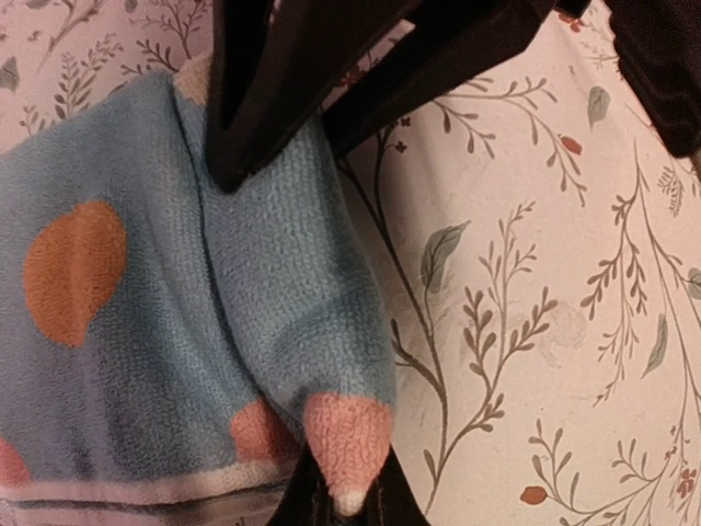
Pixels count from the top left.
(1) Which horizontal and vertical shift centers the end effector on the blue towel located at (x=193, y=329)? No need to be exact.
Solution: Left: 4 centimeters, then up: 3 centimeters.
